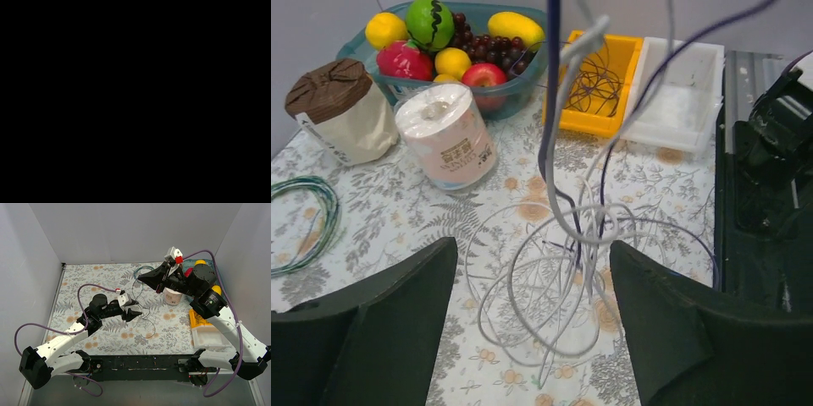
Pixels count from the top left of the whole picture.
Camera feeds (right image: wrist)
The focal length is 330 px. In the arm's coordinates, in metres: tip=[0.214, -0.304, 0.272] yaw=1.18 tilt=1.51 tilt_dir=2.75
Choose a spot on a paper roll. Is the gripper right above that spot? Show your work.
Paper roll: at (445, 136)
Going straight down, the gripper lands at: (552, 362)
Gap right in the image ≈ -0.120 m
Gap up in the image ≈ 0.236 m
Image right, in the arm's axes = (cos(yaw), sin(yaw)) = (cos(1.18), sin(1.18)) = (0.381, 0.925)
Image up, in the arm's axes = (-sin(yaw), cos(yaw)) = (-0.925, 0.381)
Move = gap right · image right + gap up · image up = -0.120 · (0.381, 0.925) + 0.236 · (-0.925, 0.381) = (-0.264, -0.021) m
New position = tip + move = (0.214, -0.304) + (-0.264, -0.021) = (-0.050, -0.325) m
Distance to move = √((-0.264)² + (-0.021)²) = 0.265 m
Lined up (within 0.02 m)? 0.265 ≥ 0.02, so no
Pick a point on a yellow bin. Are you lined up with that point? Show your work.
Yellow bin: at (597, 126)
Going straight down, the gripper lands at: (552, 362)
Gap right in the image ≈ 0.078 m
Gap up in the image ≈ 0.314 m
Image right, in the arm's axes = (cos(yaw), sin(yaw)) = (cos(1.18), sin(1.18)) = (0.381, 0.925)
Image up, in the arm's axes = (-sin(yaw), cos(yaw)) = (-0.925, 0.381)
Move = gap right · image right + gap up · image up = 0.078 · (0.381, 0.925) + 0.314 · (-0.925, 0.381) = (-0.261, 0.192) m
New position = tip + move = (0.214, -0.304) + (-0.261, 0.192) = (-0.047, -0.112) m
Distance to move = √((-0.261)² + 0.192²) = 0.324 m
Lined up (within 0.02 m)? 0.324 ≥ 0.02, so no
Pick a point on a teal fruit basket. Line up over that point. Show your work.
Teal fruit basket: at (519, 94)
Going straight down, the gripper lands at: (552, 362)
Gap right in the image ≈ -0.040 m
Gap up in the image ≈ 0.387 m
Image right, in the arm's axes = (cos(yaw), sin(yaw)) = (cos(1.18), sin(1.18)) = (0.381, 0.925)
Image up, in the arm's axes = (-sin(yaw), cos(yaw)) = (-0.925, 0.381)
Move = gap right · image right + gap up · image up = -0.040 · (0.381, 0.925) + 0.387 · (-0.925, 0.381) = (-0.373, 0.110) m
New position = tip + move = (0.214, -0.304) + (-0.373, 0.110) = (-0.159, -0.194) m
Distance to move = √((-0.373)² + 0.110²) = 0.389 m
Lined up before moving (within 0.02 m)? 0.389 ≥ 0.02, so no
